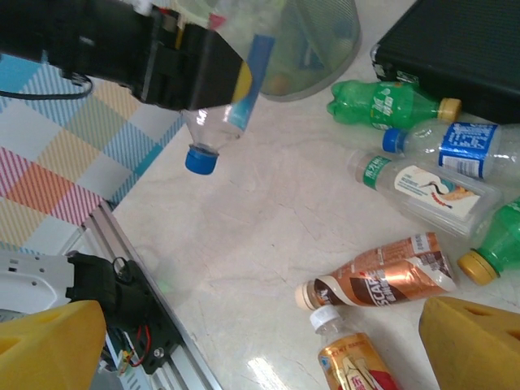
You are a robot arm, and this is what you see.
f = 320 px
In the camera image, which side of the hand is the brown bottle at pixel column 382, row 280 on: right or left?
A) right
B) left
A
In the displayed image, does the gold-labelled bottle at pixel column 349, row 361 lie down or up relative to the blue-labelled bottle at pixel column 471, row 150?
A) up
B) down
B
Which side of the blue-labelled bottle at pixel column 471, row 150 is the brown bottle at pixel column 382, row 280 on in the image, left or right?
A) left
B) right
A
